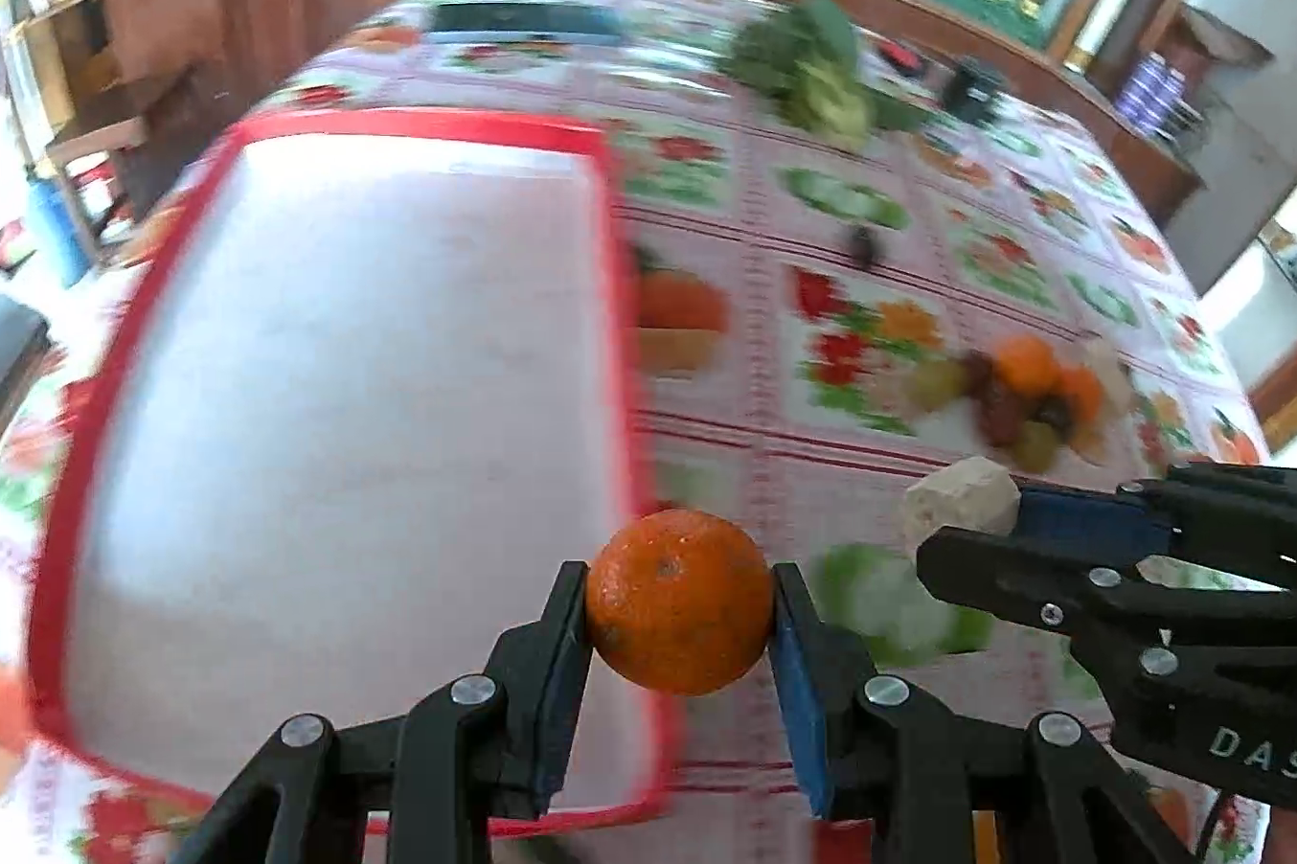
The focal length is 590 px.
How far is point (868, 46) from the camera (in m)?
0.539
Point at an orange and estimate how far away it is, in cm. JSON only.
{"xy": [678, 588], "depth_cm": 9.8}
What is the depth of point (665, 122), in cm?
34.3
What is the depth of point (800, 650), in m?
0.089
